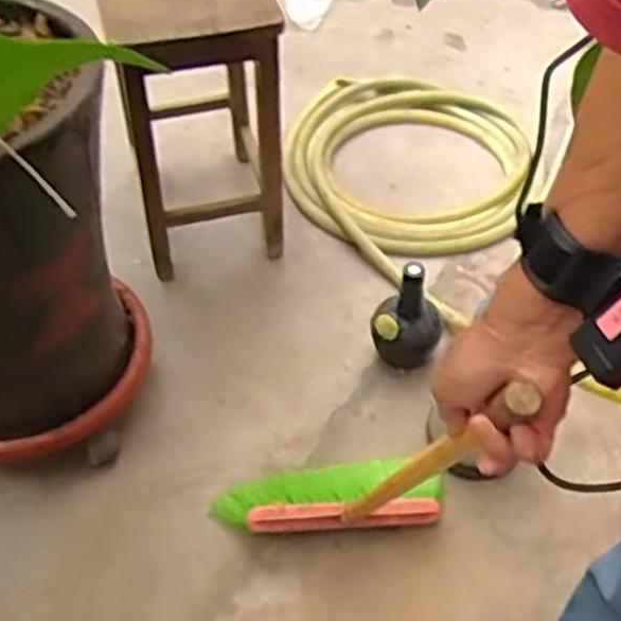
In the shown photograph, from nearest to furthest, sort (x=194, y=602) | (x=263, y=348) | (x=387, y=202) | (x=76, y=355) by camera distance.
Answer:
(x=194, y=602)
(x=76, y=355)
(x=263, y=348)
(x=387, y=202)

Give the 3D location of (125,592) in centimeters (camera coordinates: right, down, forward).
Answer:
(-22.4, 34.3, 104.9)

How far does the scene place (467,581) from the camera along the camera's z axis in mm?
1058

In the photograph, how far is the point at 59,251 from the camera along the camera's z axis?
978 mm

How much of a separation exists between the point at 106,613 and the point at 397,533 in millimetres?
368

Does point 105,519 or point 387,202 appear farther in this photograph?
point 387,202

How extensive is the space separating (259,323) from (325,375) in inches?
6.09

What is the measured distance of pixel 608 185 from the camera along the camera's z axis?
0.397m

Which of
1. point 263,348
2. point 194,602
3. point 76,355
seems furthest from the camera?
point 263,348

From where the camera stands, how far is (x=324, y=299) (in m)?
1.393

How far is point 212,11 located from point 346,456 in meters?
0.641

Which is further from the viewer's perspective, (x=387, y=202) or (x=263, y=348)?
(x=387, y=202)

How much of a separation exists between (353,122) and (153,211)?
503 mm

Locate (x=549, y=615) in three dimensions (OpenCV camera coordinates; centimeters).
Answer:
(29.1, 37.0, 102.7)

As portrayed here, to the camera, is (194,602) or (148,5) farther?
(148,5)

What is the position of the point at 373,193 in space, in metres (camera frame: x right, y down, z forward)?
(0.117, -0.217, 1.556)

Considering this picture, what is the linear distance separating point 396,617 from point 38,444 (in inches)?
19.96

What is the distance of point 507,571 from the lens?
1062 millimetres

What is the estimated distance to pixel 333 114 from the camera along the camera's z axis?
1.663 m

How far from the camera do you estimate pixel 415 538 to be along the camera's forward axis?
3.554 ft

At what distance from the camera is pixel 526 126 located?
1643 mm

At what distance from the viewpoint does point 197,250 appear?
4.791 ft

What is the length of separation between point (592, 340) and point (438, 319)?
804 millimetres
